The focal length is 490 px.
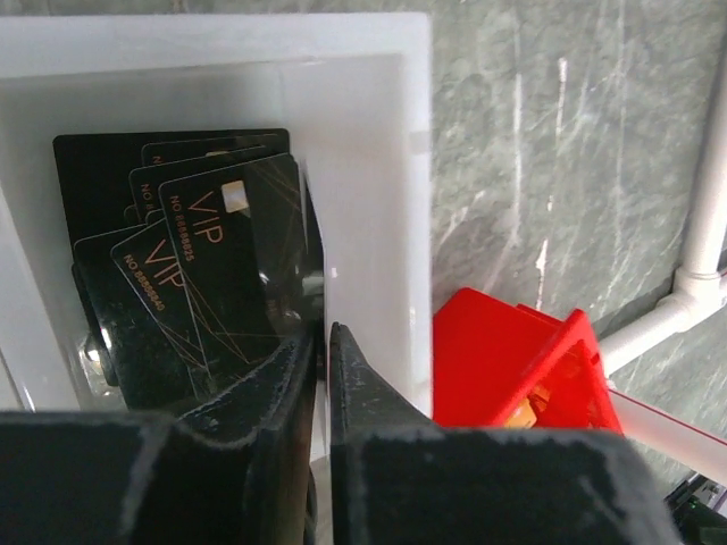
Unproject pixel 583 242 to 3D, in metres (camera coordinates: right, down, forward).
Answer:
(0.159, -0.022, 0.362)

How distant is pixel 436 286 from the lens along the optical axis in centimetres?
28.8

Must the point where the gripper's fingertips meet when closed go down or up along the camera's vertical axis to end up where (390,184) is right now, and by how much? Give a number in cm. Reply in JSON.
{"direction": "up", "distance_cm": 4.6}

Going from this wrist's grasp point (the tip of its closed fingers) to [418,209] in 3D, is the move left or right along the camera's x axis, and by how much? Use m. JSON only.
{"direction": "right", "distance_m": 0.029}

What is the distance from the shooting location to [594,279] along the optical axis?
1.273 feet

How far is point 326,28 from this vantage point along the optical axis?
12.2 cm

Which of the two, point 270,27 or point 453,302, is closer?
point 270,27

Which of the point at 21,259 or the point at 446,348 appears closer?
the point at 21,259

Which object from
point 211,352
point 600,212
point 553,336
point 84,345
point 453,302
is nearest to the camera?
point 84,345

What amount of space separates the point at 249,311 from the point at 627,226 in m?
0.322

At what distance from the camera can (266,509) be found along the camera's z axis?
2.42 inches

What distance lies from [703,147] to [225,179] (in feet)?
1.390

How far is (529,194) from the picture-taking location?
31.1cm

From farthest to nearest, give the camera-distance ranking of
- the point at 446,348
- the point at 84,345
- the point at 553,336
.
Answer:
the point at 446,348, the point at 553,336, the point at 84,345

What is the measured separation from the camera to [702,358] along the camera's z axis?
0.583 meters

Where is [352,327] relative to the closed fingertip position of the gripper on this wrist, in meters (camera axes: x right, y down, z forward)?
(0.007, 0.005, 0.056)

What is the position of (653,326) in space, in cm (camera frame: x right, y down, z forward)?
(24.4, 4.5, 41.9)

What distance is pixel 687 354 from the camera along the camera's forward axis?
1.809ft

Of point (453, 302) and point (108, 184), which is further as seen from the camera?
point (453, 302)

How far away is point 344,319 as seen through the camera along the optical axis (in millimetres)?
209

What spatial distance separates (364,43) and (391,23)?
0.035 feet

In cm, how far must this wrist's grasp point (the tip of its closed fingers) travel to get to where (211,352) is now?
7.2

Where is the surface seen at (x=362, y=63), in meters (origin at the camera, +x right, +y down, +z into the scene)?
(0.000, -0.059, 0.139)

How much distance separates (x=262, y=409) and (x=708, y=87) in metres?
0.464

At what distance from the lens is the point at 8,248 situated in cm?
9.6

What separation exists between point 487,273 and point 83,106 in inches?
9.29

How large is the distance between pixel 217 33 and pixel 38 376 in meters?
0.087
